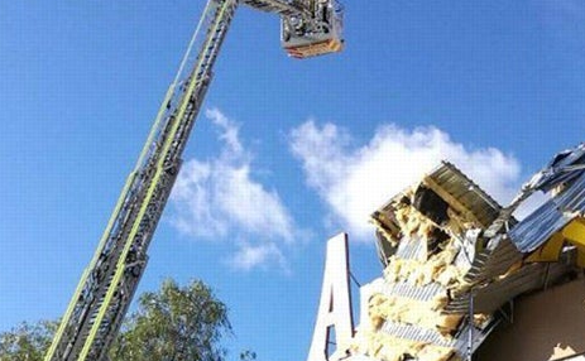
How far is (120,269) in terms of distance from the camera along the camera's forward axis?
21507 millimetres

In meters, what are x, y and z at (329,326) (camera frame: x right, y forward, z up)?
(1.06, 32.72, -4.21)

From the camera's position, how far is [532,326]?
1005 inches

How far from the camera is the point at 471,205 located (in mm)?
25514

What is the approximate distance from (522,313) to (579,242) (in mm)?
2690

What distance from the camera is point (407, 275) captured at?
87.7 ft

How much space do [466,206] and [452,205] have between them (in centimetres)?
32

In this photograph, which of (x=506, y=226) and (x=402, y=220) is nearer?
(x=506, y=226)

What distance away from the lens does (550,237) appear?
23.3m

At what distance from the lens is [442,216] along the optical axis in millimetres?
26564

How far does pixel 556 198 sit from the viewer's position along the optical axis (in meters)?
23.7

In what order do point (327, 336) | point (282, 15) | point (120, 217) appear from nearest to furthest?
point (120, 217)
point (282, 15)
point (327, 336)

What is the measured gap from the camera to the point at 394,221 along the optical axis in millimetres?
28637

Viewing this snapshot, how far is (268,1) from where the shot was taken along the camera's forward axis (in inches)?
1016

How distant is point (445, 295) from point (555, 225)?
3097mm

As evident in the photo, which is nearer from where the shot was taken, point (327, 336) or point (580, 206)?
point (580, 206)

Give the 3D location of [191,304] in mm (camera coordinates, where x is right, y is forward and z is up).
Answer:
(-2700, 30360, -3325)

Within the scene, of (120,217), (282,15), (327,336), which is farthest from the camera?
(327,336)

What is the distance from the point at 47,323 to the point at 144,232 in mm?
9555

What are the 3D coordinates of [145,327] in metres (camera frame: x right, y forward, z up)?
(-3.82, 29.62, -3.84)

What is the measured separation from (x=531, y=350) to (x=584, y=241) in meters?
3.00

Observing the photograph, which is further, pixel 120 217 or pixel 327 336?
pixel 327 336

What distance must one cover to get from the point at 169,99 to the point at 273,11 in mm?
3843
